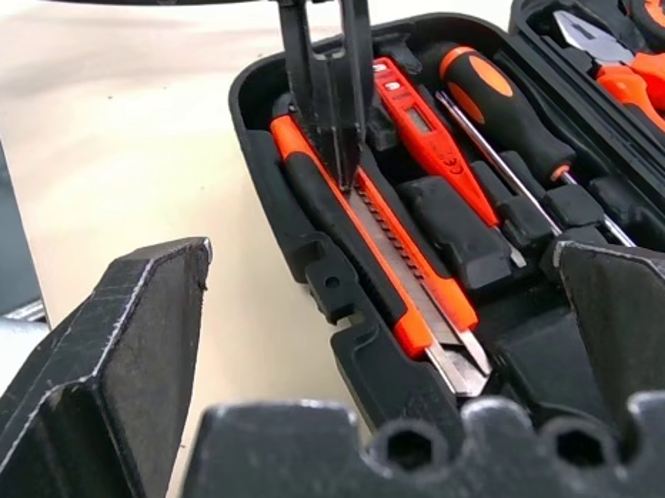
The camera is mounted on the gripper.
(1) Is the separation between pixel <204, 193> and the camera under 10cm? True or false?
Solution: False
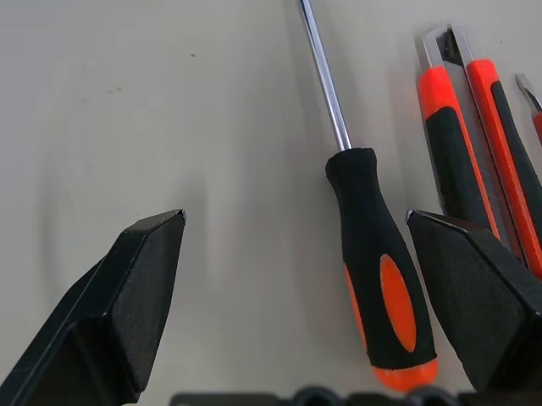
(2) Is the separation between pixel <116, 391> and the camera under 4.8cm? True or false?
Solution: False
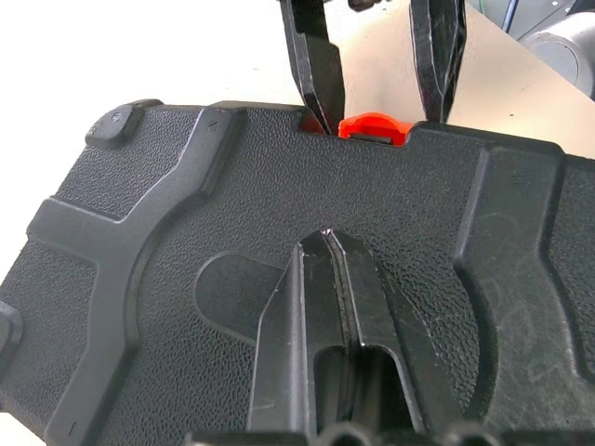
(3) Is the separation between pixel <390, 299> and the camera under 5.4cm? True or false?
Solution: False
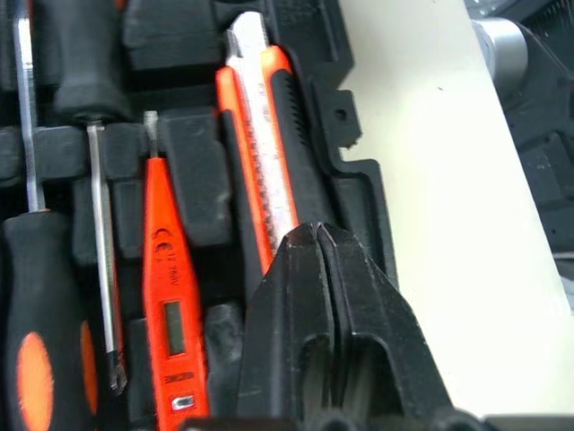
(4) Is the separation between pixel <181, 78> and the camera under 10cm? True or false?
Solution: False
